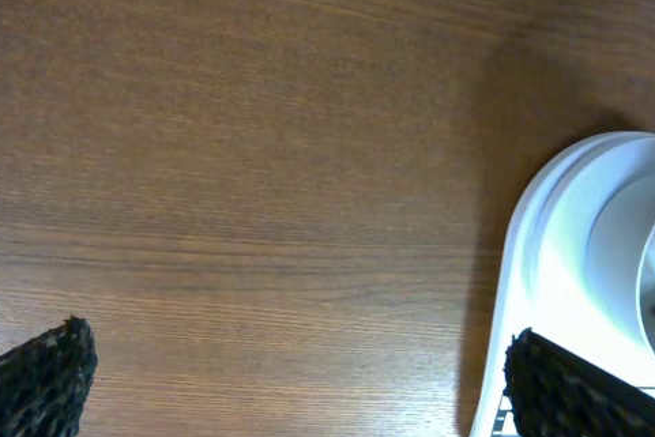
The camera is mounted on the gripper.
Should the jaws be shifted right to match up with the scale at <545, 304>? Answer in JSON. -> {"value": true}
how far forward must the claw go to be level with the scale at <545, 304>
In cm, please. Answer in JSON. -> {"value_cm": 13.3}
